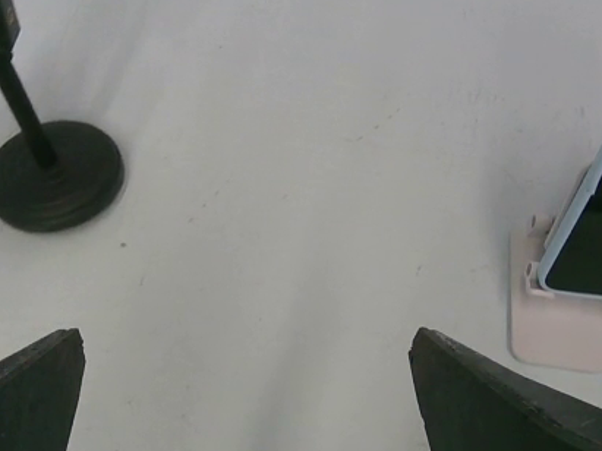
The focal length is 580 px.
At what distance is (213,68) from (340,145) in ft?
0.469

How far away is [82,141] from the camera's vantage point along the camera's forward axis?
0.462 metres

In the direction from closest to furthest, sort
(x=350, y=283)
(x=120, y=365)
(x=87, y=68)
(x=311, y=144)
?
(x=120, y=365) < (x=350, y=283) < (x=311, y=144) < (x=87, y=68)

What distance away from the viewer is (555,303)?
16.51 inches

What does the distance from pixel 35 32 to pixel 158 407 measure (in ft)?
1.290

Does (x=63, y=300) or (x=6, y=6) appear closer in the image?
(x=6, y=6)

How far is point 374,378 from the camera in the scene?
396mm

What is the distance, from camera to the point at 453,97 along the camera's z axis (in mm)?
518

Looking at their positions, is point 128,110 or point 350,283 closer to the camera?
point 350,283

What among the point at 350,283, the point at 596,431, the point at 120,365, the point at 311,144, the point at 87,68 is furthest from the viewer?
the point at 87,68

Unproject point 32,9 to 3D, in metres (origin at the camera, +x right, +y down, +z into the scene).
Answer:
(-0.269, -0.217, 0.570)

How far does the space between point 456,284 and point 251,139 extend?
205mm

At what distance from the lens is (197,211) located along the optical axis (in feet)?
1.505

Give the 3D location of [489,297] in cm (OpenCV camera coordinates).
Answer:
(13.7, 5.3, 42.7)

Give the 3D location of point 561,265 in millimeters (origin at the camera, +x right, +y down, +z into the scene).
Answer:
(161, 26, 367)

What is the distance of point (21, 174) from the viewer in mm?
445

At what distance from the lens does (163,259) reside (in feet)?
1.434

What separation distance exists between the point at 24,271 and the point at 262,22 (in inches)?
12.51

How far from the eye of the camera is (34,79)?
52.5cm

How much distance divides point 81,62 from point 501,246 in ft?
1.331

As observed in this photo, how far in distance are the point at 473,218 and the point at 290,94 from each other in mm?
190

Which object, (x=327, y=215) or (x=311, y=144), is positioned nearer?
(x=327, y=215)

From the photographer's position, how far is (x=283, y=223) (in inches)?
17.90
